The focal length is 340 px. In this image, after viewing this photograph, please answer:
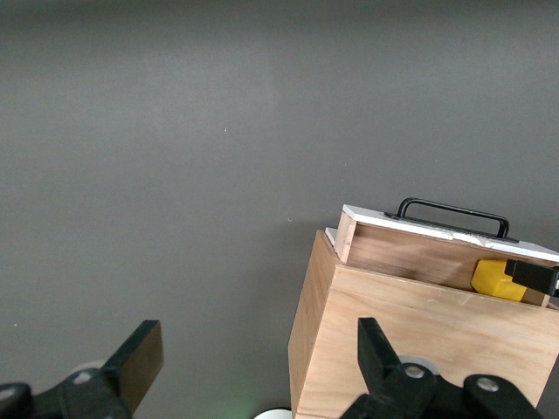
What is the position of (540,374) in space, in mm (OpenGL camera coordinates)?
(373, -234, -486)

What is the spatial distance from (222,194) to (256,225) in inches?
3.45

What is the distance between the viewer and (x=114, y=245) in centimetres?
65.3

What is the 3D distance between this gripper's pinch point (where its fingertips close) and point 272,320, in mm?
548

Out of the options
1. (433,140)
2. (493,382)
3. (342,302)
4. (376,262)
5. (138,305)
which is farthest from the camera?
(138,305)

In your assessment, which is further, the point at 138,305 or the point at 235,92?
the point at 138,305

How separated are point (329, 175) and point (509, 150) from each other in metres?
0.34

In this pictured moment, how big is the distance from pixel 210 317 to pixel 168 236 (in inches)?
7.26

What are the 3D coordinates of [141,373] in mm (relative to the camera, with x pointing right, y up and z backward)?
(-54, -62, -130)

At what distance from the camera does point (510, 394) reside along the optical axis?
0.302 feet

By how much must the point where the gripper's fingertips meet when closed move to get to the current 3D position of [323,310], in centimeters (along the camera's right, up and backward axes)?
(6.7, -7.1, -30.1)

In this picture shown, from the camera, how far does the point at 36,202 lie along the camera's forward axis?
63.3cm

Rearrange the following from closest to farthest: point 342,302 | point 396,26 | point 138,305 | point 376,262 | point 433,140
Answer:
point 342,302, point 376,262, point 396,26, point 433,140, point 138,305

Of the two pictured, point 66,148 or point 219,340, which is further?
point 219,340

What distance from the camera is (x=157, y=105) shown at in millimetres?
602

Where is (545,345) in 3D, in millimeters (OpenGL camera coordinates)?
(374, -187, -477)

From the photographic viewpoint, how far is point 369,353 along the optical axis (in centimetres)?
13.1

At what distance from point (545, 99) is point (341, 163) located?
1.269 ft

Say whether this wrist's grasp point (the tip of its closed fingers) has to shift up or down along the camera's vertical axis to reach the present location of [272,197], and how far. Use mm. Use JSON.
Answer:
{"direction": "up", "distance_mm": 91}

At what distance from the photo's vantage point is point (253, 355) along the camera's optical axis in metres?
0.70

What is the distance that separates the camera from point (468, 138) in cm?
62.2

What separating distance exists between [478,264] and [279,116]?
411mm

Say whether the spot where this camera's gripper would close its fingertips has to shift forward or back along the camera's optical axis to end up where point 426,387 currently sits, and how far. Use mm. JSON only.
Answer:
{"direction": "back", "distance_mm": 66}

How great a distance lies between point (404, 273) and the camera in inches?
21.04

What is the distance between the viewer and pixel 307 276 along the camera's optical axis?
0.64 metres

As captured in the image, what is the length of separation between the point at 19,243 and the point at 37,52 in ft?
1.16
